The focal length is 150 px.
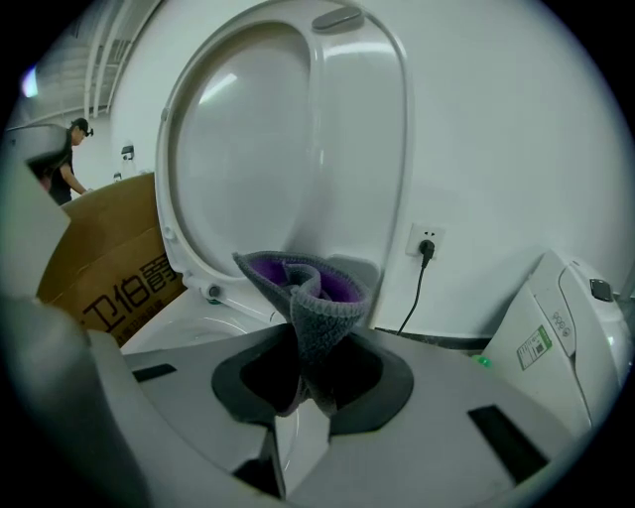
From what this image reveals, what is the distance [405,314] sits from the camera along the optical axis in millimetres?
408

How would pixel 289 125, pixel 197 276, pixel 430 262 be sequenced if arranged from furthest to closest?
pixel 430 262 → pixel 197 276 → pixel 289 125

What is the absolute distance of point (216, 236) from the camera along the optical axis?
18.2 cm

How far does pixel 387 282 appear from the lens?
1.253 feet

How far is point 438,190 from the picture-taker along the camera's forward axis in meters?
0.25

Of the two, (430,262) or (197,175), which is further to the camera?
(430,262)

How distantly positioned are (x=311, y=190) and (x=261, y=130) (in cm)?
7.8

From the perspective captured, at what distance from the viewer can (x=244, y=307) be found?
200 millimetres

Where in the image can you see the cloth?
(316, 308)

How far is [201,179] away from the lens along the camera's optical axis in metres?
0.16

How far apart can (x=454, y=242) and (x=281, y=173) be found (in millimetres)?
395

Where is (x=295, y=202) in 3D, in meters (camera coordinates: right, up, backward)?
(-0.020, 0.042, -0.126)

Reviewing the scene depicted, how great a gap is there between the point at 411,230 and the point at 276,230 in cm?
30.2

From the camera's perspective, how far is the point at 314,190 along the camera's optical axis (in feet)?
0.37

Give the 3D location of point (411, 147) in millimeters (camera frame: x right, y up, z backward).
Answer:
(186, 208, -234)

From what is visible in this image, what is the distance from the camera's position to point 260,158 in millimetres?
122

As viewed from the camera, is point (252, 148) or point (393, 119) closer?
point (393, 119)

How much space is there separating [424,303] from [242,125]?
0.55m
